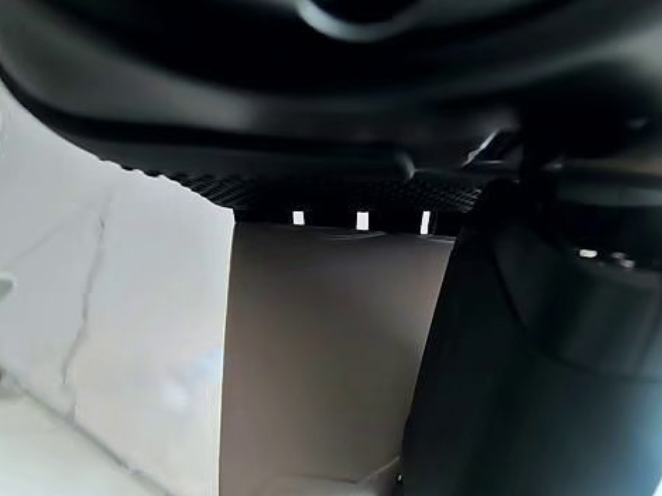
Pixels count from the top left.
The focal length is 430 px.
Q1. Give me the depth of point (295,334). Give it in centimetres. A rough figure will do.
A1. 9

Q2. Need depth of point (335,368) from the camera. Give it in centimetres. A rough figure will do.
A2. 9

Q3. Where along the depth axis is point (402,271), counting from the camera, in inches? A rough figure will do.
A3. 4

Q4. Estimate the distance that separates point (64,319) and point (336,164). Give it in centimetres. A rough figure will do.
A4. 84

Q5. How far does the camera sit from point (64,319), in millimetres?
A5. 755

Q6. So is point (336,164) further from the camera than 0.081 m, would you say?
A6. no

